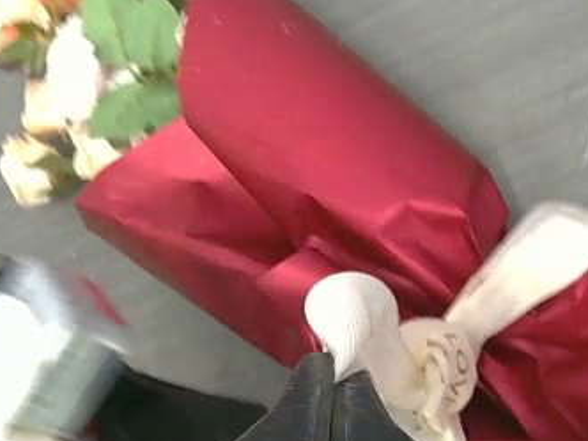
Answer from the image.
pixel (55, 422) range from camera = 9 in
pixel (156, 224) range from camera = 14 in
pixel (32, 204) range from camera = 20 in
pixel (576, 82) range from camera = 13 in
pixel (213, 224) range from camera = 14 in
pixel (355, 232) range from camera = 12 in
